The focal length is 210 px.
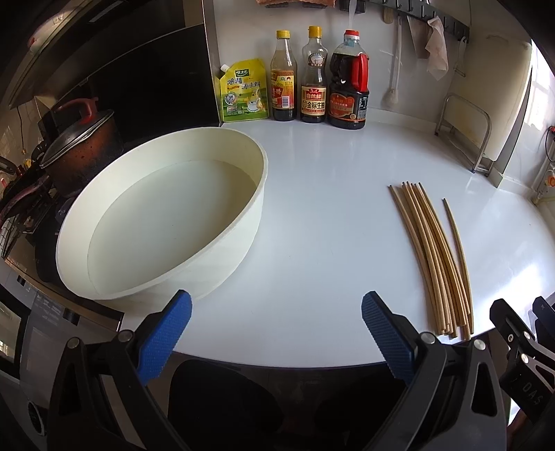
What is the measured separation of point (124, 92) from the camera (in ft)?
1.265

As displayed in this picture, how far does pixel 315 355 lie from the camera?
0.162 metres

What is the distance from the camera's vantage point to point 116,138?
0.977 ft

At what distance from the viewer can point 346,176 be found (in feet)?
1.068

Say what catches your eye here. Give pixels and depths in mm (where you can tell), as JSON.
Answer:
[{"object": "lidded pot", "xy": [78, 149]}, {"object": "yellow seasoning pouch", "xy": [245, 92], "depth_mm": 470}, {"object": "wide cream basin", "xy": [167, 222], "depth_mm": 238}]

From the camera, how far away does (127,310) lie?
0.450 ft

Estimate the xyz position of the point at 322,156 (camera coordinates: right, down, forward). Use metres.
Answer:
(0.085, -0.141, 0.369)

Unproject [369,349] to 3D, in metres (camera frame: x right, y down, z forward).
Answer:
(0.084, 0.107, 0.160)

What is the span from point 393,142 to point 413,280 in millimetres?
374

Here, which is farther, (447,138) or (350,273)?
(447,138)

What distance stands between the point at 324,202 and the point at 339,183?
54 millimetres

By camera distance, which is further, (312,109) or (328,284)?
(312,109)

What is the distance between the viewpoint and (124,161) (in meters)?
0.275

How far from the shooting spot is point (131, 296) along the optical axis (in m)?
0.119

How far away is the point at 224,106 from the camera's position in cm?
49.1

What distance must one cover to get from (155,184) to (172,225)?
11.5cm

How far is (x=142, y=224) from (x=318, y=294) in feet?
0.762

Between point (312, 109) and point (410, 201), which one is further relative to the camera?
point (312, 109)
